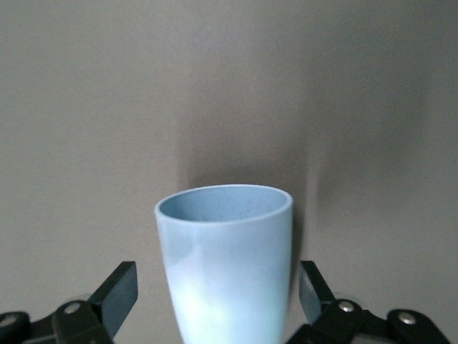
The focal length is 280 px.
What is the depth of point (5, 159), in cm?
21.3
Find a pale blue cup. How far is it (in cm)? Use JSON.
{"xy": [225, 234], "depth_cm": 13.1}
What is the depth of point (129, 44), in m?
0.201
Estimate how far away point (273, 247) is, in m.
0.145
